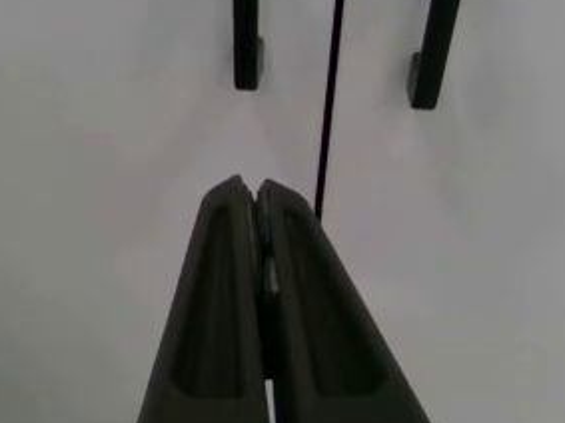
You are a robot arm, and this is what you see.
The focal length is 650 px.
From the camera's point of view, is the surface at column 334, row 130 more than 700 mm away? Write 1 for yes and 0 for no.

0

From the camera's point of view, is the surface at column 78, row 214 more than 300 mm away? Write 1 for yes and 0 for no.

1

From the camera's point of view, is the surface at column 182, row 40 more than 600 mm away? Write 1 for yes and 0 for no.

0

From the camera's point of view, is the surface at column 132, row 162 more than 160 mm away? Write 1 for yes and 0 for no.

1

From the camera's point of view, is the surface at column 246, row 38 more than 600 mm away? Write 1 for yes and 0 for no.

0

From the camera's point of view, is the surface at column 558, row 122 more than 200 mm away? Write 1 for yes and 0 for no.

1

